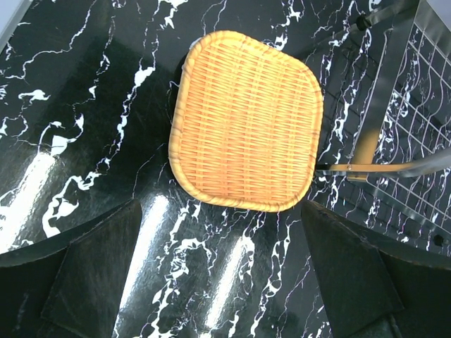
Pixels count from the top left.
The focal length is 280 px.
Before grasping the wicker-patterned plate seen at (x=246, y=123), does the gripper need to go left? no
How far to go forward till I'm level with the wicker-patterned plate seen at (x=246, y=123)? 18.4 cm
